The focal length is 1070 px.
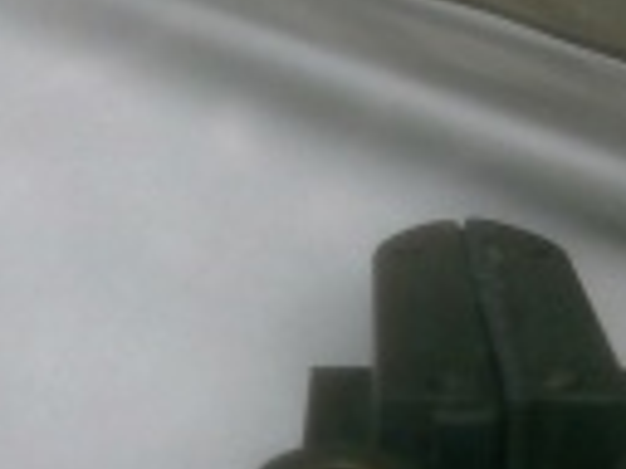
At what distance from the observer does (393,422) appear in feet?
0.238

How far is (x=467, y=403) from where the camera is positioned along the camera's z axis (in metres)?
0.072

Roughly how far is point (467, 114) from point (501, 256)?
35 millimetres

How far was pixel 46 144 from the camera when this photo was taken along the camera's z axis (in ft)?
0.409

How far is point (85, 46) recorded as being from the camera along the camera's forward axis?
0.128 meters

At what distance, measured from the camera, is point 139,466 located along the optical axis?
112 mm

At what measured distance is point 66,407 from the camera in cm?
11.5

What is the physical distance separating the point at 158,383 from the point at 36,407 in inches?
0.52

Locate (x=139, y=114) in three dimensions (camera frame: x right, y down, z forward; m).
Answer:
(-0.020, -0.014, 0.125)

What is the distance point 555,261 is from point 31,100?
2.68 inches

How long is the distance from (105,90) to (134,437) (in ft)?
0.134

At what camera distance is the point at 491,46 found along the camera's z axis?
12.2 centimetres

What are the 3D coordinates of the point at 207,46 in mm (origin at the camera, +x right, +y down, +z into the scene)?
(-12, -22, 126)

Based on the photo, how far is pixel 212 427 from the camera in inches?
4.44

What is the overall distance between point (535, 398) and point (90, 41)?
78mm

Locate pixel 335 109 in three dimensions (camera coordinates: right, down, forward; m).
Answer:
(0.003, -0.014, 0.122)

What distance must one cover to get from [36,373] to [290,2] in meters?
0.052

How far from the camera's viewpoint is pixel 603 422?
0.234ft
